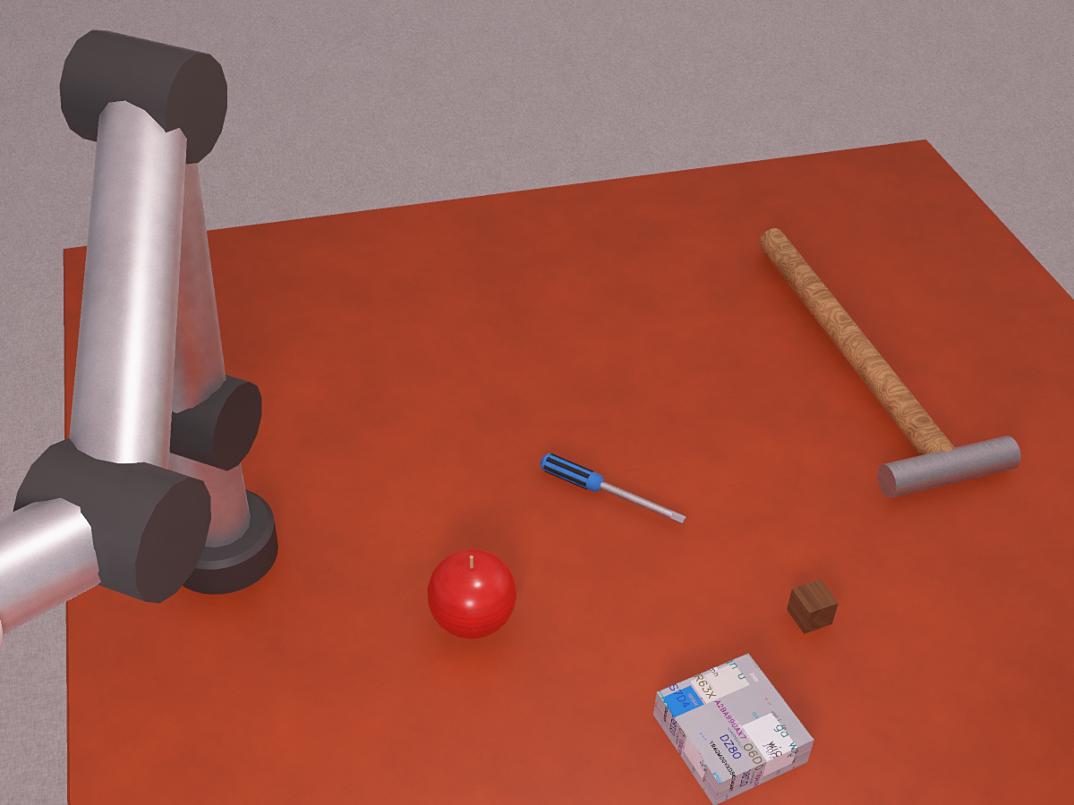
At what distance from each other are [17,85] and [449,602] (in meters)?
2.81

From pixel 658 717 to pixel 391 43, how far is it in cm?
286.5

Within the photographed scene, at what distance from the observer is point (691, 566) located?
946 millimetres

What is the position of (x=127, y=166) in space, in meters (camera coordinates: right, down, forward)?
(-0.206, -0.119, 0.657)

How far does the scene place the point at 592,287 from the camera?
118.8 cm

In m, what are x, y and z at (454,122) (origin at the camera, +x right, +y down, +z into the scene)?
(-0.199, -0.674, 3.137)

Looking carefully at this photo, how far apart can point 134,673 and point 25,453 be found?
1.55m

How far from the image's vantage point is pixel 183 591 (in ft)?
3.00

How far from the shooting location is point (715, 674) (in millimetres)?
843

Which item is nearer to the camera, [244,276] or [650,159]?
[244,276]

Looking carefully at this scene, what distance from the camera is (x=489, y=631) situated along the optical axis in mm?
870

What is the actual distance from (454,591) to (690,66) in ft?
9.01

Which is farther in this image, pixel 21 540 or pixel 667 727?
pixel 667 727

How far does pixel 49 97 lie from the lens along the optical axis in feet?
10.41

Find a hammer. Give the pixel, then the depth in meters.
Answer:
(890, 391), 1.059 meters

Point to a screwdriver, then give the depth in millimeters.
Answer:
(598, 483), 989 millimeters

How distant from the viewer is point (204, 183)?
2.91m

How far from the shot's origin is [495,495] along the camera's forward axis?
0.99 meters
